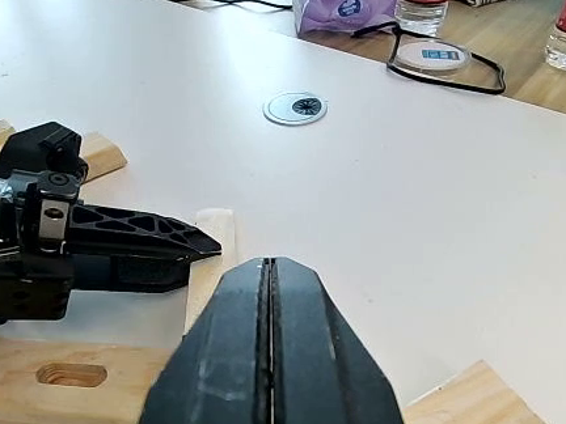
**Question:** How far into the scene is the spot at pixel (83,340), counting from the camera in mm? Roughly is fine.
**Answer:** About 209 mm from the camera.

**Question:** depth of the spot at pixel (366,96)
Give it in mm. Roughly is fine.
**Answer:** 397 mm from the camera.

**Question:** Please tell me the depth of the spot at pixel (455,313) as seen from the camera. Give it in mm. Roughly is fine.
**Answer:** Approximately 217 mm.

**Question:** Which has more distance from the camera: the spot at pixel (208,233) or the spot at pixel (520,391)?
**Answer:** That would be the spot at pixel (208,233).

